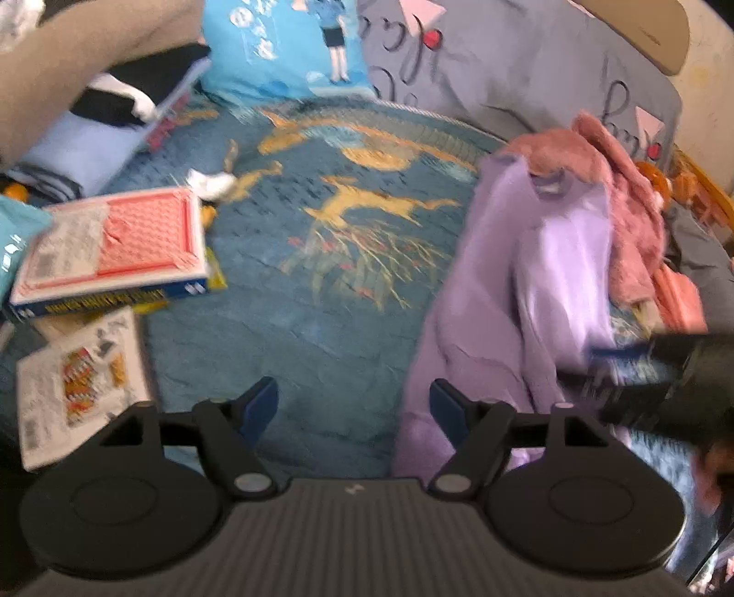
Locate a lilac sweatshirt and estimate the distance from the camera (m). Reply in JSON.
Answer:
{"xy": [528, 295], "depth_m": 0.248}

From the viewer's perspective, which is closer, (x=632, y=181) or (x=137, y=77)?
(x=137, y=77)

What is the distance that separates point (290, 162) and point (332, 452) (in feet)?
1.16

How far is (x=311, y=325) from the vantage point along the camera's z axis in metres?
0.25

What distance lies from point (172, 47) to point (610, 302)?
68.6 centimetres

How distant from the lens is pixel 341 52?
1.548 ft

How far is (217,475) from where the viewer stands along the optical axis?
0.06 meters

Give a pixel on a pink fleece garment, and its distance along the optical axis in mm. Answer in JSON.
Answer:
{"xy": [620, 197], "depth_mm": 419}

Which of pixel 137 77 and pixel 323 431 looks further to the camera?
pixel 137 77

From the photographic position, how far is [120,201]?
0.26 meters

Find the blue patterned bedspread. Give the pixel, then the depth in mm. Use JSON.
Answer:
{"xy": [330, 285], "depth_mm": 281}

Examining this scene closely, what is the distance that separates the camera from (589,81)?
1.546 ft

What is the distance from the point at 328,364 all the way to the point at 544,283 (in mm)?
192

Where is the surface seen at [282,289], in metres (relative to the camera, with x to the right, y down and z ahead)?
(-0.058, -0.009, 0.270)

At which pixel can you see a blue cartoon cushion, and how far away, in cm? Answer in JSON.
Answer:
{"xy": [293, 50], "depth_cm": 43.6}

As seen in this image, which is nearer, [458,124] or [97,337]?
[97,337]

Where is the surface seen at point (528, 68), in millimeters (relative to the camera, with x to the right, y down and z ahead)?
(352, -471, 504)

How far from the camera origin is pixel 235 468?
62 millimetres

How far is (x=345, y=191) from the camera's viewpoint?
377 millimetres

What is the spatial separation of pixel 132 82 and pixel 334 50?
1.134 ft

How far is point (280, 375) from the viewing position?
0.733 ft
